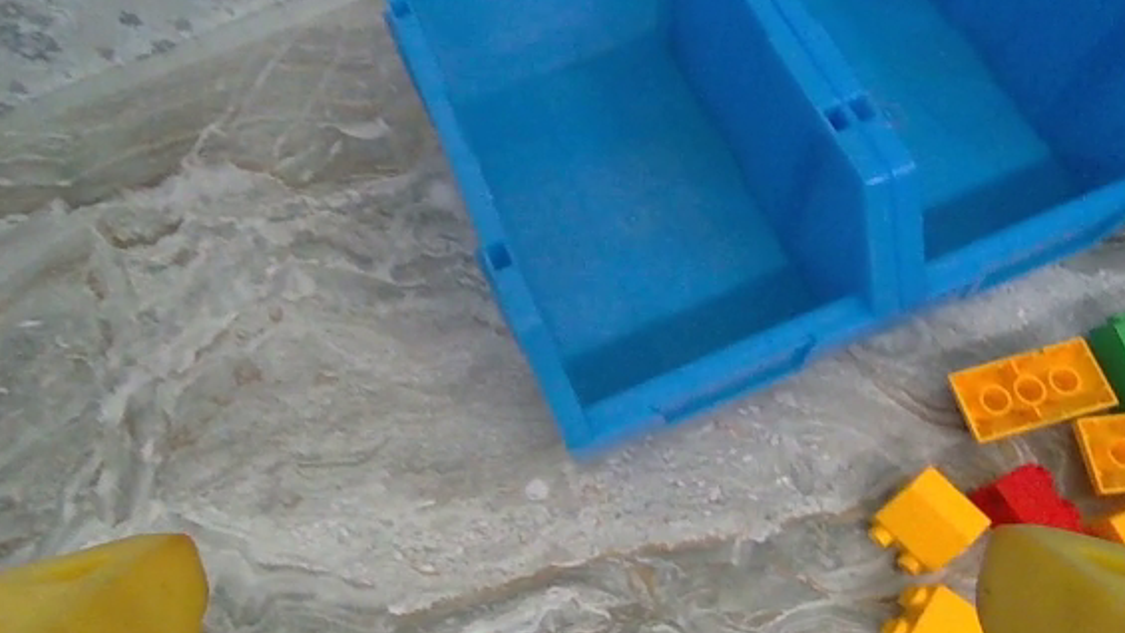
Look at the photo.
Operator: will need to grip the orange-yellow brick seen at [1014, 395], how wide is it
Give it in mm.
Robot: About 32 millimetres.
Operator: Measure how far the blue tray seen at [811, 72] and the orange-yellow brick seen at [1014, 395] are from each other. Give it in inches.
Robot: About 6.7 inches.
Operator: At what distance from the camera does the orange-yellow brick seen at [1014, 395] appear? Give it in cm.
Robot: About 34.3 centimetres.
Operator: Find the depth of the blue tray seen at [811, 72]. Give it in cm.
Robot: About 31.3 centimetres.
